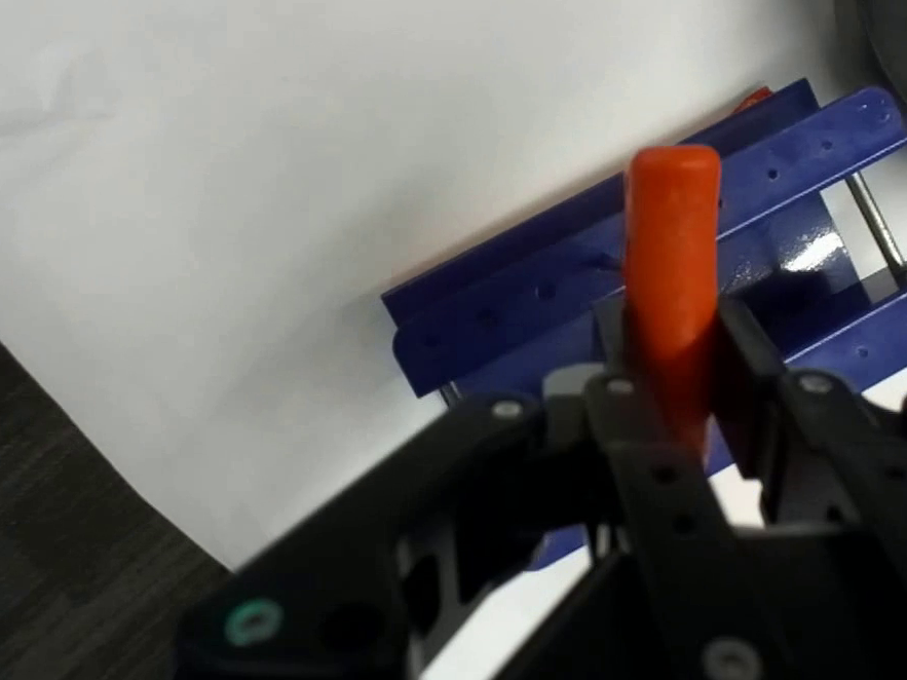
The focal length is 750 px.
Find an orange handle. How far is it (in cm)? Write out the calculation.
Position in the image: (674, 233)
Edges: (625, 295), (716, 297)
Size in pixels = √((716 - 625)² + (297 - 295)²) = 91 px
True size ≈ 1.8 cm
Distance = focal length × true size / size in pixels = 750 × 1.8 / 91 = 14.8 cm
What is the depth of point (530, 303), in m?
0.253
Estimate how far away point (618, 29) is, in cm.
32.6
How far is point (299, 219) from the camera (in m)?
0.313
